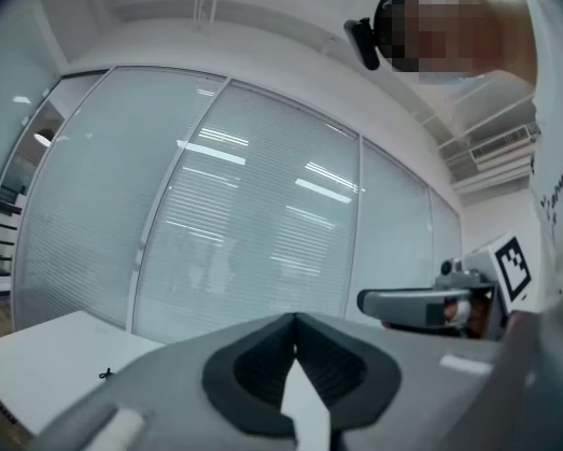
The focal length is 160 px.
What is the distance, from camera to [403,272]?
3.711 feet

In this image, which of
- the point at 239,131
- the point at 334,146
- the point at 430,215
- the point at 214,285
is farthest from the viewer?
the point at 430,215

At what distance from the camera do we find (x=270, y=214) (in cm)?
87.9

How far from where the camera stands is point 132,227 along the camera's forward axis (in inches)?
24.92

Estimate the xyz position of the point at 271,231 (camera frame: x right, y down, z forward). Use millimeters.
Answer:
(-52, 34, 860)

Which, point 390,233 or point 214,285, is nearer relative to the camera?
point 214,285

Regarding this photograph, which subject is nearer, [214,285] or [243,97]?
[214,285]

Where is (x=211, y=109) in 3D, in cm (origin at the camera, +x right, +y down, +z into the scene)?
(-45.2, -75.9, 89.3)

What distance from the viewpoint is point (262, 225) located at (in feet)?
2.793

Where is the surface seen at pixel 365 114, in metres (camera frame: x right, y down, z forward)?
(0.865, -1.171, 1.412)

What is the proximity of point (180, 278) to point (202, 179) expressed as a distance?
511 mm

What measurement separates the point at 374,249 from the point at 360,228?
19.3 centimetres

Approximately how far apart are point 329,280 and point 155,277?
0.928m

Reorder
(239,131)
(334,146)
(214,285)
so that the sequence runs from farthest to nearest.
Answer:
(334,146) > (239,131) > (214,285)

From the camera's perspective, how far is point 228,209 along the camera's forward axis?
81.4 centimetres

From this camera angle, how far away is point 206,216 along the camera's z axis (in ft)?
2.524

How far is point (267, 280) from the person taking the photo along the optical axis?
2.624ft

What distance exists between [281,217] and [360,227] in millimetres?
571

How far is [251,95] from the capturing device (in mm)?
1025

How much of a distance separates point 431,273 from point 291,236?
5.294 ft

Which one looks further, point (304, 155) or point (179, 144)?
point (304, 155)

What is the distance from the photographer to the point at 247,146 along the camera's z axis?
0.921 metres

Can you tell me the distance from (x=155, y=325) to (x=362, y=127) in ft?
6.886
